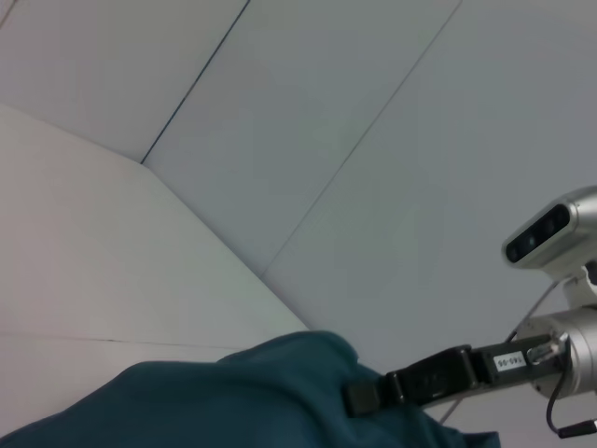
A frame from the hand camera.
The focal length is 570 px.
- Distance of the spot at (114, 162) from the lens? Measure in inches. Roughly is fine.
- About 41 inches.
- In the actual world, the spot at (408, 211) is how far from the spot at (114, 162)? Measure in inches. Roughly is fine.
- About 21 inches.
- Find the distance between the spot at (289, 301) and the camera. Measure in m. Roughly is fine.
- About 0.96 meters.
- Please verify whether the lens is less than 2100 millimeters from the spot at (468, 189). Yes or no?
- Yes.
